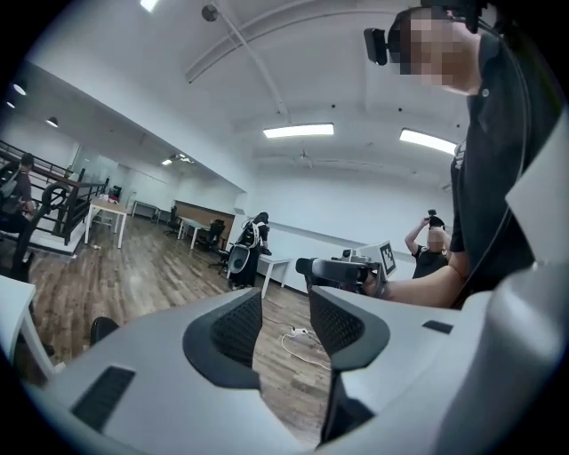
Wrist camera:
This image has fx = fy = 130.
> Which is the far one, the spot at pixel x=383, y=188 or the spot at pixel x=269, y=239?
The spot at pixel x=269, y=239
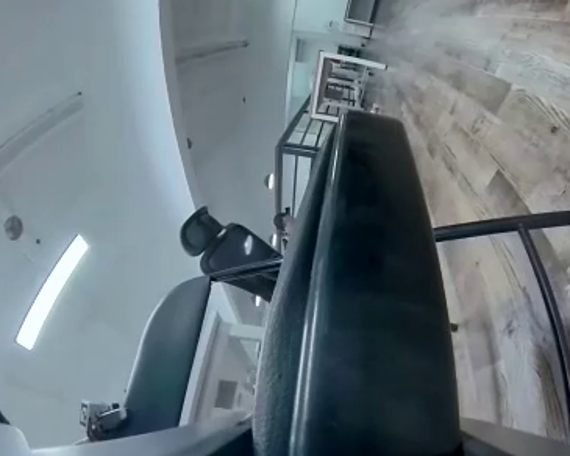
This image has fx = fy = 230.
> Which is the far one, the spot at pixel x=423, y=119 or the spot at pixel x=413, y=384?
The spot at pixel x=423, y=119
